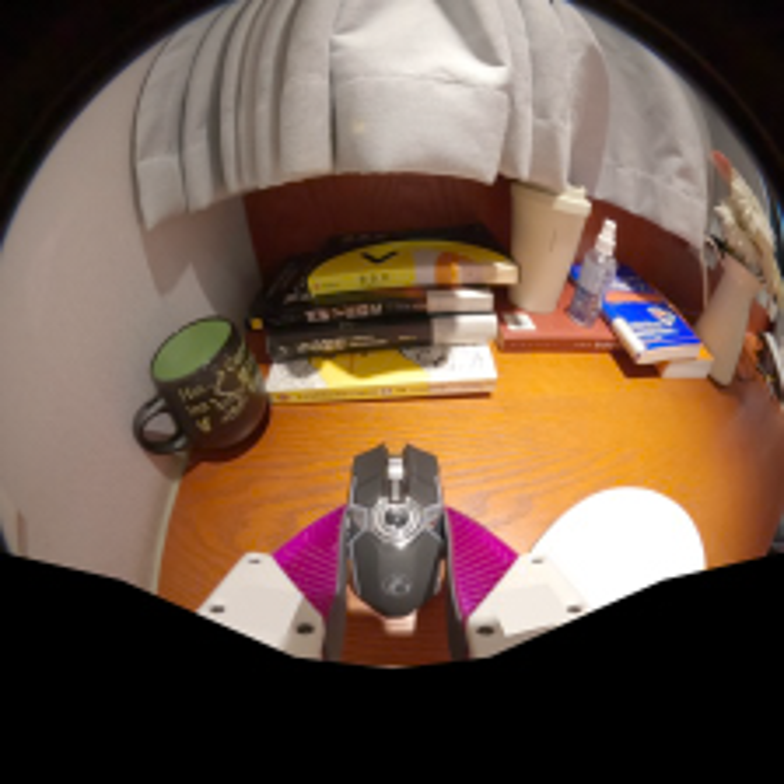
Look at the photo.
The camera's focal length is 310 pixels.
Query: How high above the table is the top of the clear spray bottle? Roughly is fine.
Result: 15 cm.
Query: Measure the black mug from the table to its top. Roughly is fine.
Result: 10 cm.
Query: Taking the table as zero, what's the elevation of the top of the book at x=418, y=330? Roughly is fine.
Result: 6 cm.
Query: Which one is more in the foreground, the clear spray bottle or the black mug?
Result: The black mug.
